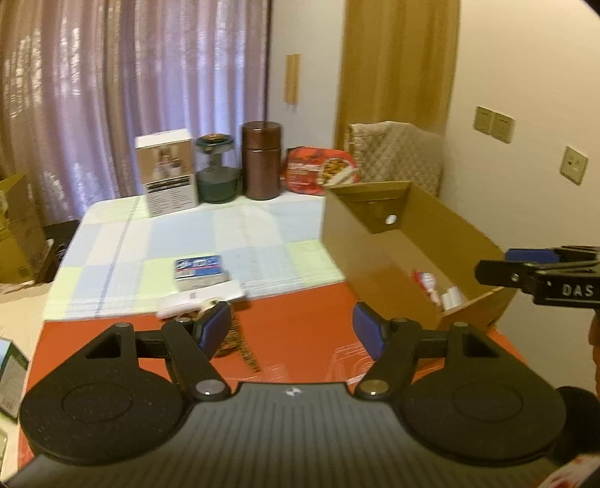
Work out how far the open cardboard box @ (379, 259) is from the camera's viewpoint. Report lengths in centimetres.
37.2 cm

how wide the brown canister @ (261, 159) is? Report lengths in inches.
4.0 in

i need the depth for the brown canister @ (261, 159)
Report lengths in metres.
0.676 m

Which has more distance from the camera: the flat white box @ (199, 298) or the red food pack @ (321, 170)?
the red food pack

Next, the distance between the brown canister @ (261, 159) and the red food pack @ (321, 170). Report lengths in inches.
6.5 in

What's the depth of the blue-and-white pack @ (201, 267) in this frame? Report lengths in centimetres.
43.4 cm

